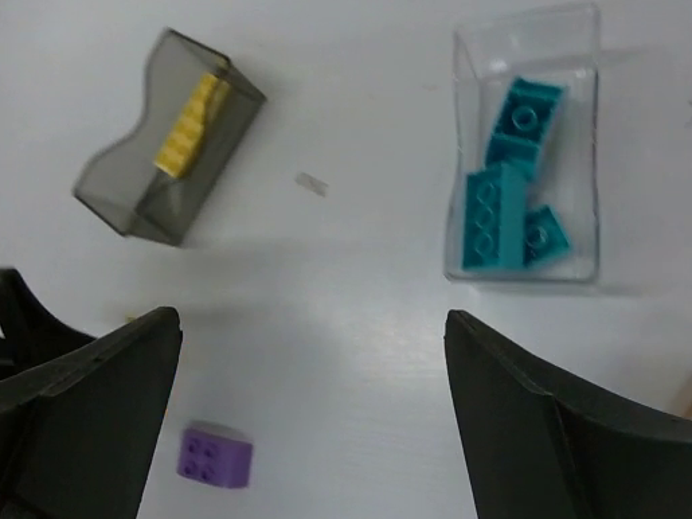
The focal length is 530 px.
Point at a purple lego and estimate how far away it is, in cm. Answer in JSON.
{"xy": [215, 460], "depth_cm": 38.7}
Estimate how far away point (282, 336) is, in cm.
40.4
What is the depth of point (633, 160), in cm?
32.7
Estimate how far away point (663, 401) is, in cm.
29.8
